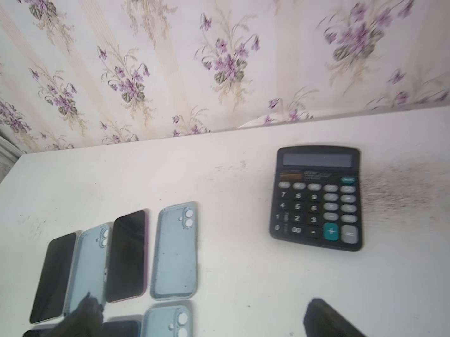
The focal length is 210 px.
Prompt: Would the grey phone case at pixel (175, 259) remain out ahead of the end effector after it moves 500 millimeters forward? Yes or no?
Response: No

Prompt: Please report the left/right offset of the grey phone case at pixel (175, 259) from the gripper. Reply in plain English.
Response: Around 40 millimeters to the left.

